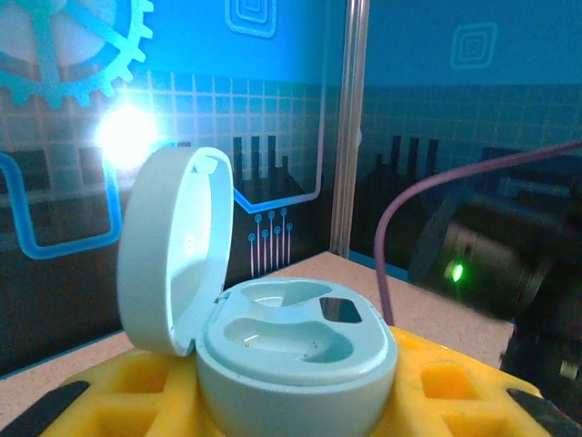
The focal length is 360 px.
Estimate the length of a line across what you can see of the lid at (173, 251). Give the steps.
Actual size ≈ 3.6 cm
Opposite edges: (157, 351), (191, 148)
Apparent size = √((191 - 157)² + (351 - 148)²) = 206 px
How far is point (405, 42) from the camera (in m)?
0.73
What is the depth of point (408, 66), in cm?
73.8
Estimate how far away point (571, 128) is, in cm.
56.6
